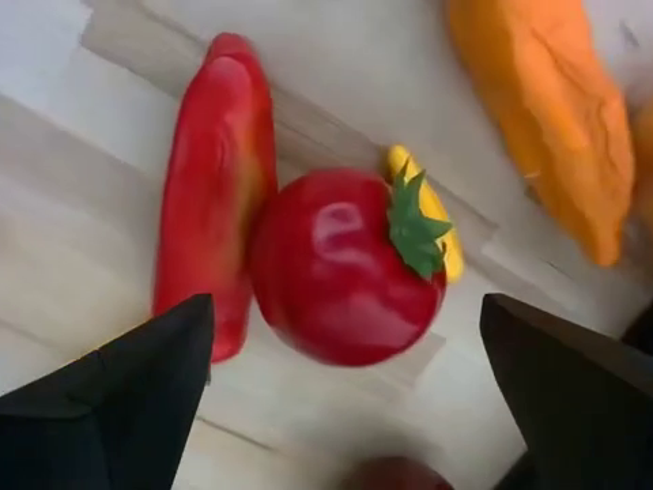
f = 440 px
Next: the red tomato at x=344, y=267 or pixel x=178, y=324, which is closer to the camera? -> pixel x=178, y=324
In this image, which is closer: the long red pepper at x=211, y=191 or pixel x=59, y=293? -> the long red pepper at x=211, y=191
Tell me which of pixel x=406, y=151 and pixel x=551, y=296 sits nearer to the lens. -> pixel x=406, y=151
